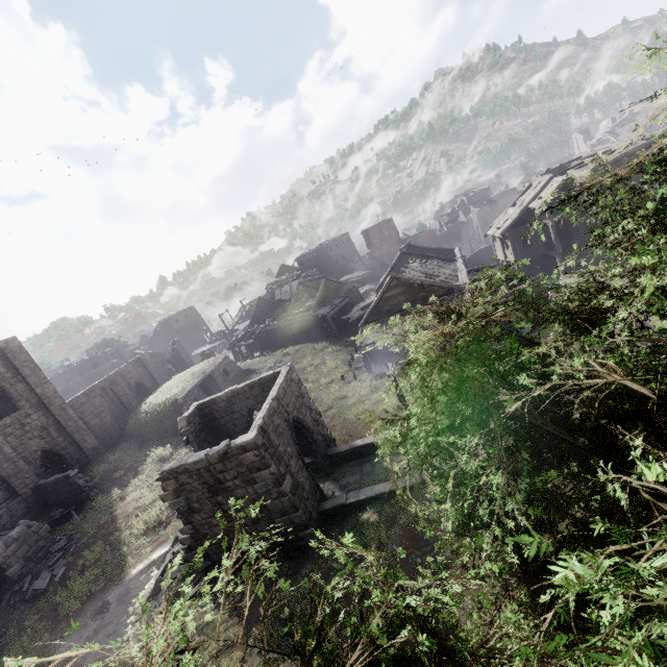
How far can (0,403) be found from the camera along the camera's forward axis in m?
25.7

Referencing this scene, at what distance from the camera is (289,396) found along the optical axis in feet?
48.6

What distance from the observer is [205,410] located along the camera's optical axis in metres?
17.5

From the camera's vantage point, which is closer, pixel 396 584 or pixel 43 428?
pixel 396 584

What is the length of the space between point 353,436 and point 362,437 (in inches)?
24.7

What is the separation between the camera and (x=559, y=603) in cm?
137

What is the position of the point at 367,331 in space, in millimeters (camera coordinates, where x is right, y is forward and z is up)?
(454, 4473, 21)

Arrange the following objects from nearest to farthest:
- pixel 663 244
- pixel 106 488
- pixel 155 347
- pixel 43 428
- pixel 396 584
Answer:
pixel 396 584 → pixel 663 244 → pixel 106 488 → pixel 43 428 → pixel 155 347

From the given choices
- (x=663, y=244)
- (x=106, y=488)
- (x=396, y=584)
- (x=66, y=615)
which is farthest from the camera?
(x=106, y=488)

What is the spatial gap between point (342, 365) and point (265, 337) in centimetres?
1807

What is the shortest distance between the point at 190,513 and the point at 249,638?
457 cm

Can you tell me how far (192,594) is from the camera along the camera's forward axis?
12297mm

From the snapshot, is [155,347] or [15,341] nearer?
[15,341]

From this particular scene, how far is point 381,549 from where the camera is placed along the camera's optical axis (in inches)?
402

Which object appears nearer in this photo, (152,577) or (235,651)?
(235,651)

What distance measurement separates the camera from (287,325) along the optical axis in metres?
41.3

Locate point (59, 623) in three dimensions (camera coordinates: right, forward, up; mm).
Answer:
(-11260, 13727, -11946)

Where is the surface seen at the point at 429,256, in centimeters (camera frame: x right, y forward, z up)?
(956, 3306, 759)

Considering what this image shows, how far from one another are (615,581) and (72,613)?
68.0ft

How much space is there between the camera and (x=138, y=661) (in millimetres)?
1813

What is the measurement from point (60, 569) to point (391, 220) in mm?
54512

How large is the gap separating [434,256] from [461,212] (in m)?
53.2

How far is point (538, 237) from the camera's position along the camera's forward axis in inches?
1200
